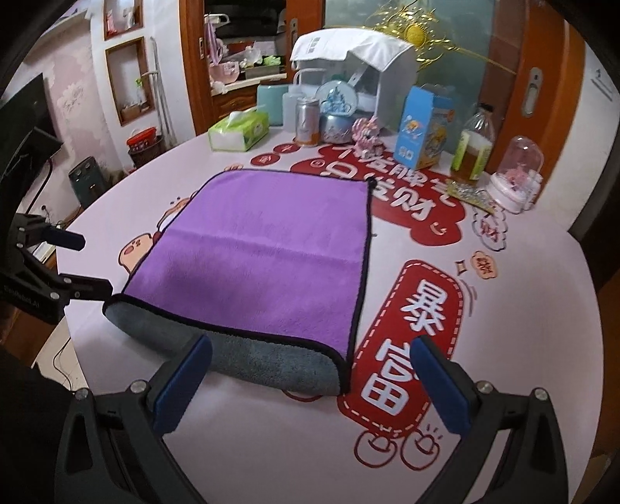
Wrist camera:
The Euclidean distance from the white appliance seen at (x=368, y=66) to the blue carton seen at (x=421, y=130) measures 22.2 cm.
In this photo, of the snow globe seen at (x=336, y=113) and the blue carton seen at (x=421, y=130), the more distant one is the snow globe.
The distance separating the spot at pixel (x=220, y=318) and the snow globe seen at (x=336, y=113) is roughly 47.7 cm.
